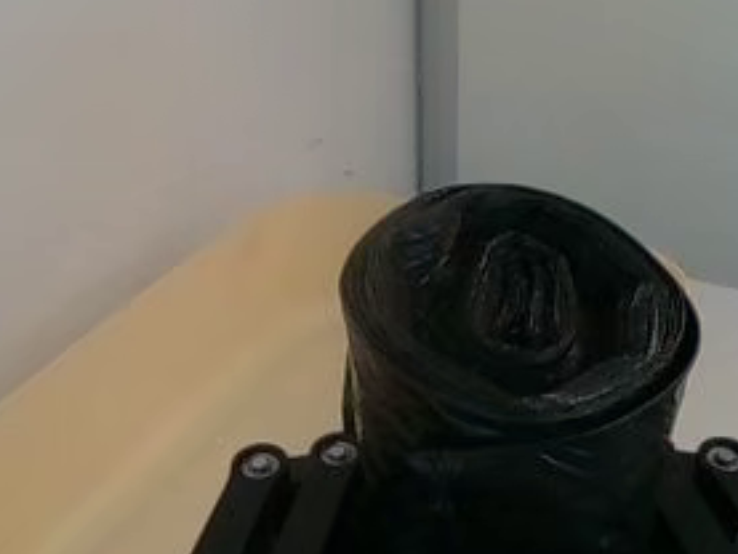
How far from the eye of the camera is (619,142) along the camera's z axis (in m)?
0.79

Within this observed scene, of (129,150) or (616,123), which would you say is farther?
(616,123)

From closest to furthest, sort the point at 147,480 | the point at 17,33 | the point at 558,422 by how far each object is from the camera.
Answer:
the point at 558,422 → the point at 17,33 → the point at 147,480

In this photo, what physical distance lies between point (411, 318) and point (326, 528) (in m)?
0.04

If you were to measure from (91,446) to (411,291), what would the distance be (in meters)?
0.43

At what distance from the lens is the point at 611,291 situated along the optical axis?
140 mm

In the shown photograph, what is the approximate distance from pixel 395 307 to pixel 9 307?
42.7 cm

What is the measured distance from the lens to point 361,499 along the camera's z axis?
15.3cm

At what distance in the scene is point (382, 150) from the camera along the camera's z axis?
83.8cm

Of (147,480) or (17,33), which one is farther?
(147,480)

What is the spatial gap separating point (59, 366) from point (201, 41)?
201mm

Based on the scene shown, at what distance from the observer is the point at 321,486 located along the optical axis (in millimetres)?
156

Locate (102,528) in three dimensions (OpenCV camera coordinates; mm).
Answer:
(-130, 124, 533)

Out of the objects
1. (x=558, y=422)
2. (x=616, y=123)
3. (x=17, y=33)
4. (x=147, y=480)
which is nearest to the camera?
(x=558, y=422)

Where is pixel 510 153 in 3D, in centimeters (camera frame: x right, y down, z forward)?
(11.4, -10.0, 83.9)

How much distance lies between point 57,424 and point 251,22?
265mm

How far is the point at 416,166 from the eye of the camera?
2.953 ft

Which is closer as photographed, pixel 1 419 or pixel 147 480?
pixel 1 419

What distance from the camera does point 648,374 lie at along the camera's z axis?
0.424 ft

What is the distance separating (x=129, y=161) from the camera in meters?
0.57

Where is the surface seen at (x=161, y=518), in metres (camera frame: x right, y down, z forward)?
(-0.104, 0.122, 0.545)

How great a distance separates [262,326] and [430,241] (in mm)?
523

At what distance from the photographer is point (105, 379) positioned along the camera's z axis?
541mm
